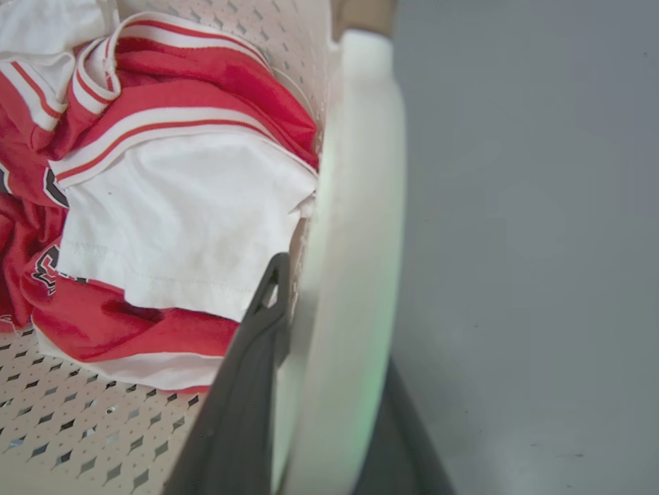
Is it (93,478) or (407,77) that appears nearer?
(93,478)

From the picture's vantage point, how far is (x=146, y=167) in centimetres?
18.6

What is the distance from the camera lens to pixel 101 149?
187 mm

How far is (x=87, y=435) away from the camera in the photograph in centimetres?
16.4

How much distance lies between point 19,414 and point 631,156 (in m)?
0.367

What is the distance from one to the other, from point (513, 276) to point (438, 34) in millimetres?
154

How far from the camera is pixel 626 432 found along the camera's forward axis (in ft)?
0.748

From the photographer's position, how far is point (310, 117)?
0.698ft

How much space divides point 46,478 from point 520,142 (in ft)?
0.979

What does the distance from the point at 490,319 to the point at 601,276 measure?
0.069 m

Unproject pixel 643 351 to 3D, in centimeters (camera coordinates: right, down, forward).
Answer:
(19.1, 6.3, 22.1)

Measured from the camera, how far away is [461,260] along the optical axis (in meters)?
0.225

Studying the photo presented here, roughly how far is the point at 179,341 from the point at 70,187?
0.363ft

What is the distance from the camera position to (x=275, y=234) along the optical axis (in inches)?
7.48

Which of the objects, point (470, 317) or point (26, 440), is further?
point (470, 317)

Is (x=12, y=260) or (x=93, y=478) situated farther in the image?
(x=12, y=260)

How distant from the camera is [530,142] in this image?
0.214 m

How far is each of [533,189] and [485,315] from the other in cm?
8.2

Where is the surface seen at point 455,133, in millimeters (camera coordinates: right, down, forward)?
(76, -69, 217)

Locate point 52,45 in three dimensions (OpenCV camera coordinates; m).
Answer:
(-0.149, -0.109, 0.171)

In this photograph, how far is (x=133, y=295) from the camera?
0.609 ft
